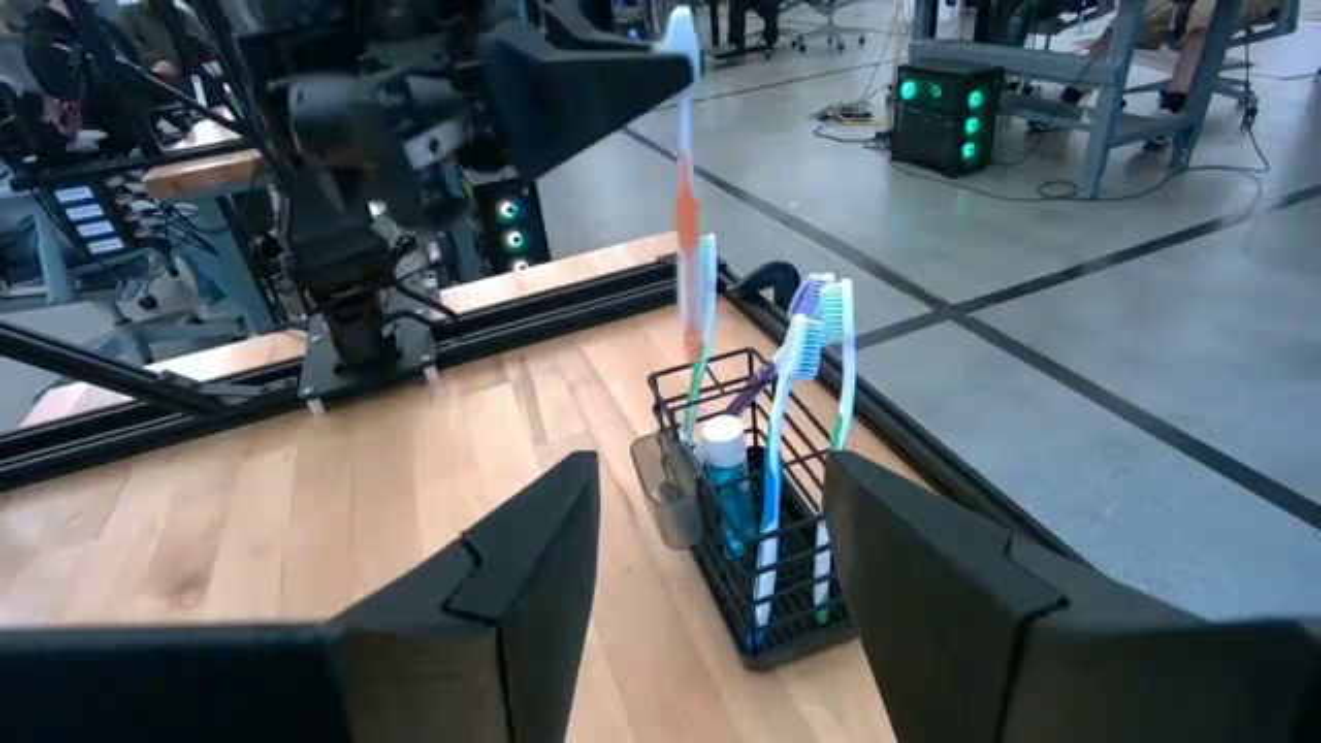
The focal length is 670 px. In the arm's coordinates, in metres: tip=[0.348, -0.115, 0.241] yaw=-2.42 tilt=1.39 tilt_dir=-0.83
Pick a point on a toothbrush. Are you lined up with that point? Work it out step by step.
Toothbrush: pixel (836, 296)
Where the gripper would land if it went straight down: below the image
Gap right in the image: about 0.066 m
Gap up in the image: about 0.204 m
Image right, in the arm's axes = (cos(yaw), sin(yaw)) = (cos(-2.42), sin(-2.42)) = (-0.751, -0.661)
Image up, in the arm's axes = (-sin(yaw), cos(yaw)) = (0.661, -0.751)
Move = gap right * image right + gap up * image up = 0.066 * (-0.751, -0.661) + 0.204 * (0.661, -0.751) = (0.085, -0.197) m
Target = tip + move = (0.348, -0.115) + (0.085, -0.197) = (0.433, -0.312) m
Length of the move = sqrt(0.085^2 + (-0.197)^2) = 0.215 m
Lined up (within 0.02 m)? 0.215 >= 0.02, so no
